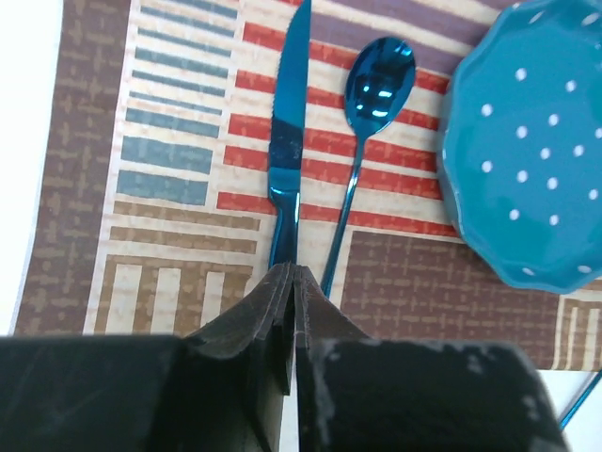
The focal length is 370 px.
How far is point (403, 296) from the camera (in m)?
0.24
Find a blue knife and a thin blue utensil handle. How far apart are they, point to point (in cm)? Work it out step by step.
Blue knife: pixel (285, 153), depth ~ 21.2 cm
Thin blue utensil handle: pixel (335, 249), depth ~ 22.6 cm
Offset across the image ~ 6.3 cm
Depth offset = 22.6 - 21.2 = 1.4 cm
Total distance = sqrt(offset across the image**2 + depth offset**2) = sqrt(6.3**2 + 1.4**2) = 6.5 cm
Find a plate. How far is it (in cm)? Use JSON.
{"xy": [519, 155], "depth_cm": 25.1}
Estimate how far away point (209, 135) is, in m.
0.20
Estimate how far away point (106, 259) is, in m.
0.19
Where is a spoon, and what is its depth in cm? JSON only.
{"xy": [381, 77], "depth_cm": 20.4}
